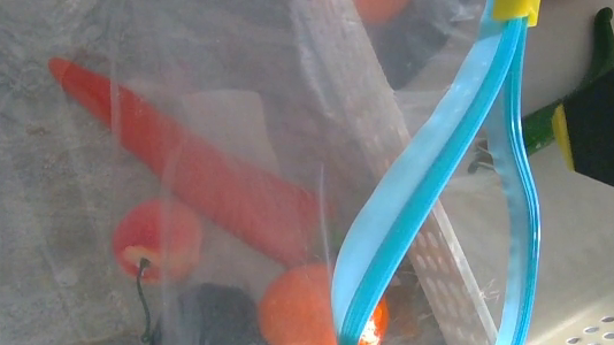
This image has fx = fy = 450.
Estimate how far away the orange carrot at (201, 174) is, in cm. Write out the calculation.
True size: about 14.9 cm
Opposite edges: (86, 109), (314, 238)
Size in pixels = sqrt((314 - 86)^2 + (238 - 109)^2) = 262 px
Depth = focal length * true size / size in pixels = 450 * 14.9 / 262 = 25.6 cm
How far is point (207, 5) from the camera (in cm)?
27.1
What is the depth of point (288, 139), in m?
0.28
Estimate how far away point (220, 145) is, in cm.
26.8
